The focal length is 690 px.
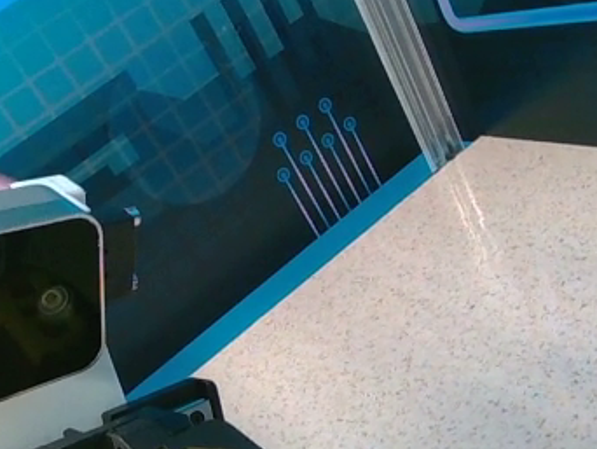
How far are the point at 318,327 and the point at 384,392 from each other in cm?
14.1

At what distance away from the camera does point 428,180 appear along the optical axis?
0.860 metres

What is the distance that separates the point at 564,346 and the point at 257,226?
1.354ft

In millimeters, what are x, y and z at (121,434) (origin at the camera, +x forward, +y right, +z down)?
(162, -44, 52)

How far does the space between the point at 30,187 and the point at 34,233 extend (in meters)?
0.020

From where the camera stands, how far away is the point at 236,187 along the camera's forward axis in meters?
0.823

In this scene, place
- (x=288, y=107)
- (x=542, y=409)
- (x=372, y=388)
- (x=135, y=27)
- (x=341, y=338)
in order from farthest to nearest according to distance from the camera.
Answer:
(x=288, y=107)
(x=135, y=27)
(x=341, y=338)
(x=372, y=388)
(x=542, y=409)

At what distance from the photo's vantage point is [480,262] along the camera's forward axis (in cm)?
67.4

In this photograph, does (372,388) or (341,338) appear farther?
(341,338)

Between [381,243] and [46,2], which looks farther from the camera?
[381,243]

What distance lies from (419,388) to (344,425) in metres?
0.070

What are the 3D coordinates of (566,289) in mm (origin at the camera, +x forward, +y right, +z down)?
(591, 226, 56)

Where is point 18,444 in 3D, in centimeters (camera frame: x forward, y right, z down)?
(16.5, -7.1, 5.6)

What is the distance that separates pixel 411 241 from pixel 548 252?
0.162m

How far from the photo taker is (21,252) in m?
0.139

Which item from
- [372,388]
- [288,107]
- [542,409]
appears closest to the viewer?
[542,409]

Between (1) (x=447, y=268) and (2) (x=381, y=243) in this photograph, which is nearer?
(1) (x=447, y=268)

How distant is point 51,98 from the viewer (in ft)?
2.301

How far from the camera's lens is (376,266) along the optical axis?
754mm

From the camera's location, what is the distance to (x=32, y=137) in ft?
2.289

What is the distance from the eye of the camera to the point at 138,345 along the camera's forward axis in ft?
2.600

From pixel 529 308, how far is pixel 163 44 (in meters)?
0.463

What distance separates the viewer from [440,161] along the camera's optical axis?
941 millimetres
